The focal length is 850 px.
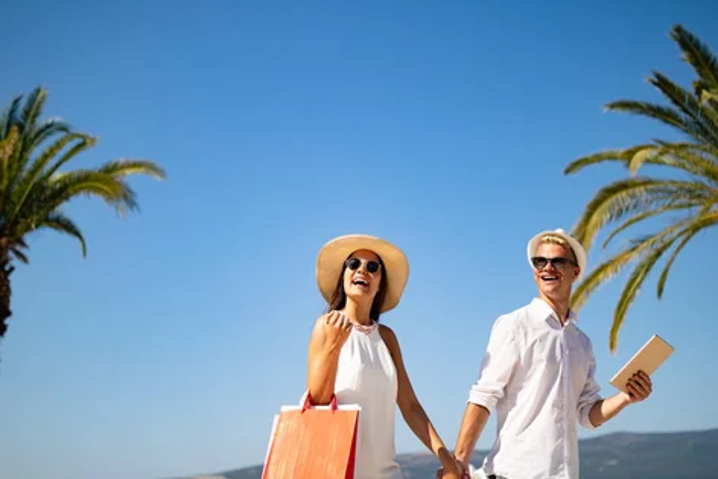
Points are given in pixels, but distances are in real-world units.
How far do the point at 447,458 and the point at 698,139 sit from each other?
1258 centimetres

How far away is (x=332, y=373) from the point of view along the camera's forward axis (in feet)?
11.4

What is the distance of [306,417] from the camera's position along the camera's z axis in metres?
3.36

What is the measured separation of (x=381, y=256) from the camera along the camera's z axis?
13.5 feet

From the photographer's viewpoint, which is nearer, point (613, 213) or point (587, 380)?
point (587, 380)

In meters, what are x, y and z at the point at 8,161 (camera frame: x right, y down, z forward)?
(-6.94, -1.53, 16.83)

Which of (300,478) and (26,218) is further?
(26,218)

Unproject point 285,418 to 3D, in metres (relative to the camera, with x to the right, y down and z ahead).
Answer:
(-0.29, 0.72, 3.39)

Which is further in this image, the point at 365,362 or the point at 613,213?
the point at 613,213

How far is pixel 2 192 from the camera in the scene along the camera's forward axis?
16.7 meters

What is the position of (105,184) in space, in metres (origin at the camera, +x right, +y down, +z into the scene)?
(-4.96, -1.07, 16.65)

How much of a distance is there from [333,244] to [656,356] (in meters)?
1.59

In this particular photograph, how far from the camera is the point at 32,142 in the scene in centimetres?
1752

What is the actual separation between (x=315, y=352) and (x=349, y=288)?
50 centimetres

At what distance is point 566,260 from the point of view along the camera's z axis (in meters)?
4.20

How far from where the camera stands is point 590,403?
409 centimetres

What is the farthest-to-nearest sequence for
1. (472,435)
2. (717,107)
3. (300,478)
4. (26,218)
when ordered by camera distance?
1. (26,218)
2. (717,107)
3. (472,435)
4. (300,478)

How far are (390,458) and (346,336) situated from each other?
56 cm

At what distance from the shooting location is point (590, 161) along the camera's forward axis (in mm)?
15390

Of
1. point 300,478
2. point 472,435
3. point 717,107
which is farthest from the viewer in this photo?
point 717,107

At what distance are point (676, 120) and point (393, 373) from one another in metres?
12.6

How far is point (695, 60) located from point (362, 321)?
12.7 metres

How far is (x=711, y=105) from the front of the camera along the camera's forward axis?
14.5 meters
